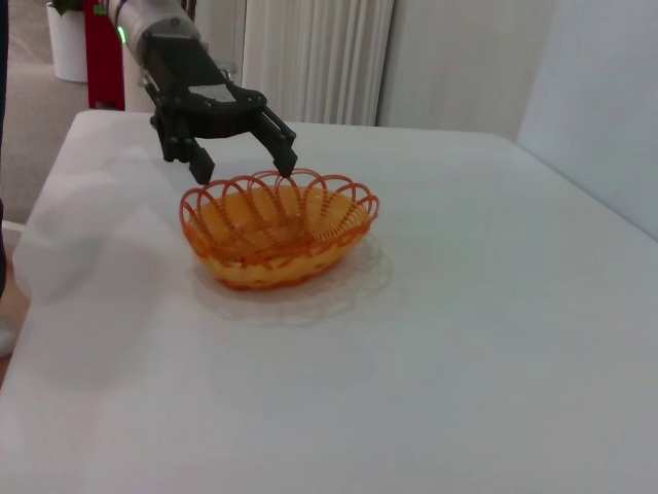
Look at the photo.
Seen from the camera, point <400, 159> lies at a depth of 0.770 m.
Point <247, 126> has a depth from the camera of 0.497 m.
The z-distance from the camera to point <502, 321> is 0.458 m.
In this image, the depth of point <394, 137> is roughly 0.850 m.
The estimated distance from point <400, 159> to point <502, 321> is 0.355 m.
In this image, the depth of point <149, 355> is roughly 0.377 m.
